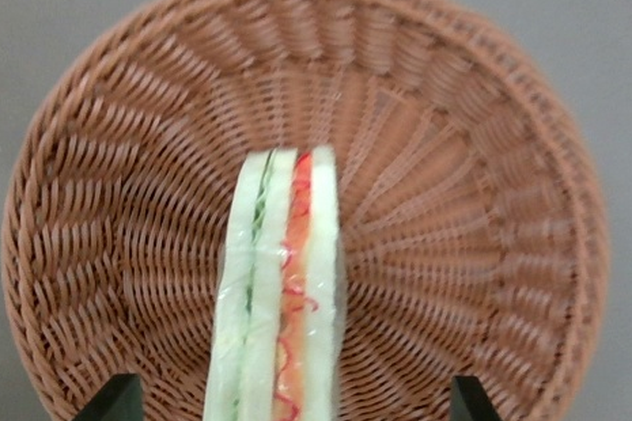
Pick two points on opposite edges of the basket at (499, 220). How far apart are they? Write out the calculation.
Physical span ≈ 29.0 cm
Opposite edges: (2, 248), (606, 248)
Apparent span = 606 − 2 = 604 px
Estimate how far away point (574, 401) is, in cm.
32.2
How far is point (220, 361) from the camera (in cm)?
20.2
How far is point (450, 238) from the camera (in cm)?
29.4
